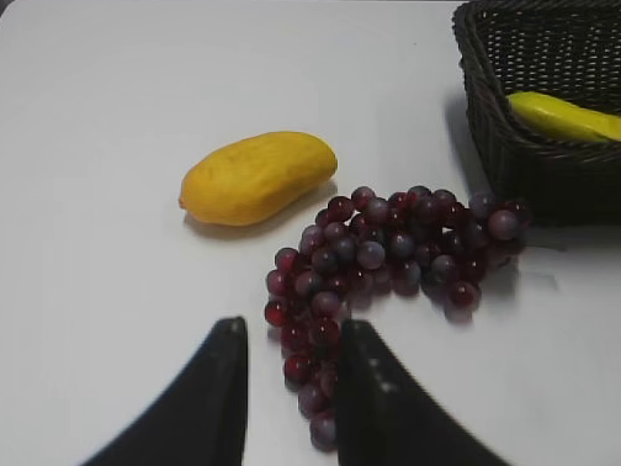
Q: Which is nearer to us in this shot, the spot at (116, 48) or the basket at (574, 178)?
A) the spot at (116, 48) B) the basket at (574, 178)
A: B
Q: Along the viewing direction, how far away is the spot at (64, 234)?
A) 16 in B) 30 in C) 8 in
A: A
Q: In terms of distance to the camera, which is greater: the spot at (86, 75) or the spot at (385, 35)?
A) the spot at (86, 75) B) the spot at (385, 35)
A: B
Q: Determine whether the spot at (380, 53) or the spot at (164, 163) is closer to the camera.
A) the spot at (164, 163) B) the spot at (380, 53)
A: A
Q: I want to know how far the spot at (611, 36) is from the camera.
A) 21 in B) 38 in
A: A
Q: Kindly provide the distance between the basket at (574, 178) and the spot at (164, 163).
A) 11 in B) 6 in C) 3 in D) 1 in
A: A
